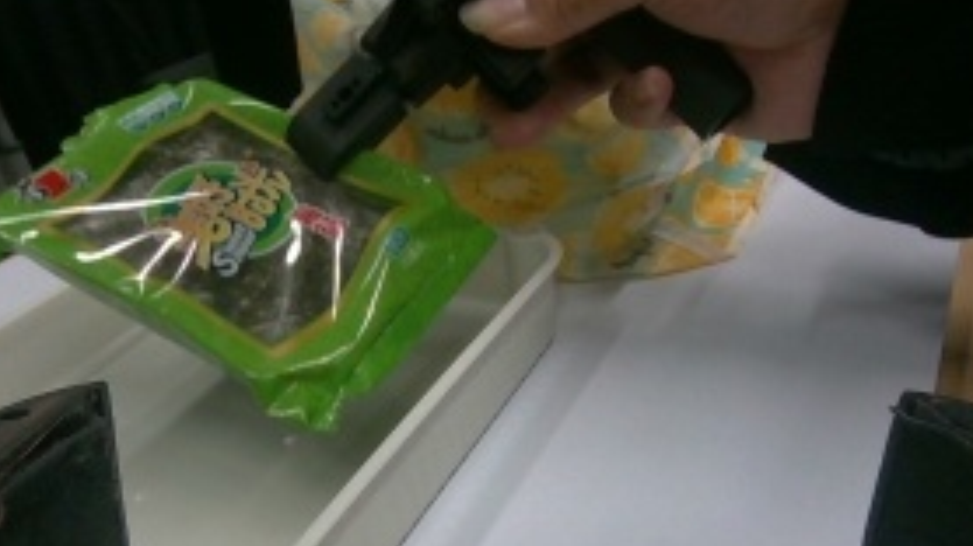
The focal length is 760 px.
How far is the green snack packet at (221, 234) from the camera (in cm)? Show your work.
Actual size ≈ 14.2 cm
Edge pixels: (62, 158), (425, 331)
Apparent size = √((425 - 62)² + (331 - 158)²) = 402 px
Depth = focal length × actual size / apparent size = 760 × 14.2 / 402 = 26.8 cm
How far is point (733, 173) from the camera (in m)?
0.379
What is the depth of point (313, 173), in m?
0.270
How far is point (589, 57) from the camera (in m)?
0.265
